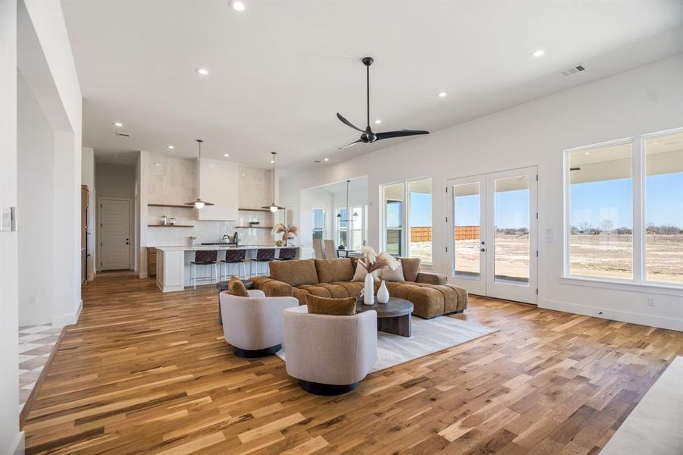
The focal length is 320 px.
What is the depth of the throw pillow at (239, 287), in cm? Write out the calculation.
Edges: (235, 276), (235, 295)
Actual size ≈ 20.2 cm
Apparent size = 295 - 276 = 19 px
Depth = focal length × actual size / apparent size = 320 × 20.2 / 19 = 340.2 cm
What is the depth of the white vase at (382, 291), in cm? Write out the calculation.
Edges: (382, 279), (382, 303)
Actual size ≈ 29.5 cm
Apparent size = 303 - 279 = 24 px
Depth = focal length × actual size / apparent size = 320 × 29.5 / 24 = 393.3 cm
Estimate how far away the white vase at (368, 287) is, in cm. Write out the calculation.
Edges: (368, 273), (368, 305)
Actual size ≈ 39.1 cm
Apparent size = 305 - 273 = 32 px
Depth = focal length × actual size / apparent size = 320 × 39.1 / 32 = 391.0 cm
